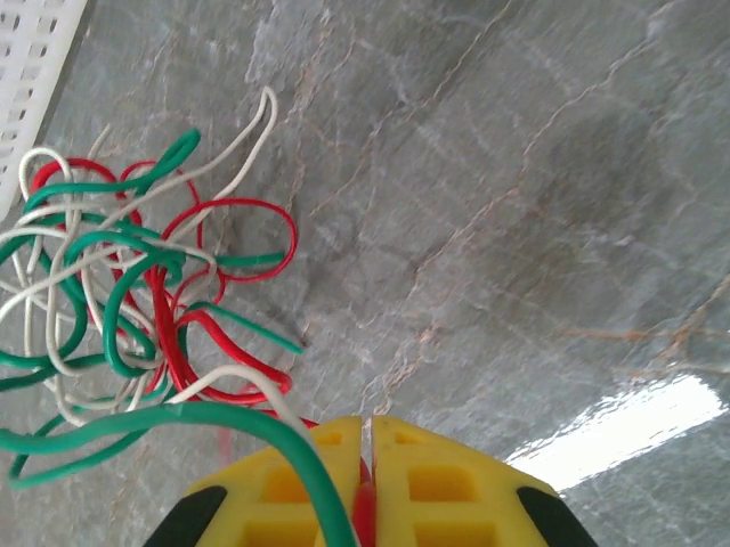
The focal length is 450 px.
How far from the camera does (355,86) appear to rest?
0.445 feet

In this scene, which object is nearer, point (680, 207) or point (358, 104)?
point (680, 207)

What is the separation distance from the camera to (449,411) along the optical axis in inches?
5.75

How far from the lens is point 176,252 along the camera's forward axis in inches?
5.09

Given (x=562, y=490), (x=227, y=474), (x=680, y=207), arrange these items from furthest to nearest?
1. (x=562, y=490)
2. (x=680, y=207)
3. (x=227, y=474)

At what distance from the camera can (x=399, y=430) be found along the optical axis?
0.272 feet

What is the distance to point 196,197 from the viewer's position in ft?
0.563

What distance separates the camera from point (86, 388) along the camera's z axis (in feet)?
0.786

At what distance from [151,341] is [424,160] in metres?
0.098

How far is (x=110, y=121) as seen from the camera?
186 mm

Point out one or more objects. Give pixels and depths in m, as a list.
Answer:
- grey marbled tabletop [513,171]: 0.121 m

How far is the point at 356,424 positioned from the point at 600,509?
3.72 inches

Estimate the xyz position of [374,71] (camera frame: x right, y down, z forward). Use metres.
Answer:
(0.001, -0.059, 0.132)

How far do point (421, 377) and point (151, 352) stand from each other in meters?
0.084

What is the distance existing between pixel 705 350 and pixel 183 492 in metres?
0.229

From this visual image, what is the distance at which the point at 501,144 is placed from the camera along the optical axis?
0.397 ft

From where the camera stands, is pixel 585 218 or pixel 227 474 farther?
pixel 585 218

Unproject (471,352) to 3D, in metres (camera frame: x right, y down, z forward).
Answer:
(0.032, 0.026, 0.138)
